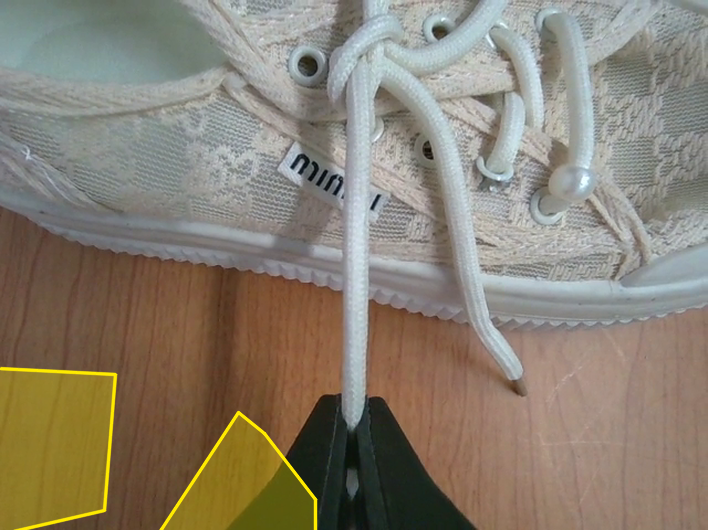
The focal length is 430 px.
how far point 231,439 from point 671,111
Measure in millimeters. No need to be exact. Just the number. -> 160
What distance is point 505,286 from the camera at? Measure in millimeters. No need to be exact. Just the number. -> 103
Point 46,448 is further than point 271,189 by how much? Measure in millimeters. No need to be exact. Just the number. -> 47
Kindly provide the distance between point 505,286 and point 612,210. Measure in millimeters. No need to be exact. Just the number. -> 30
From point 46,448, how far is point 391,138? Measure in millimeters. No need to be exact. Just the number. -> 147
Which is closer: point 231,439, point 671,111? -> point 671,111
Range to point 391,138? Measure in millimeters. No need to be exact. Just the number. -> 94
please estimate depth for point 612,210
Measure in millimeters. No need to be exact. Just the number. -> 100
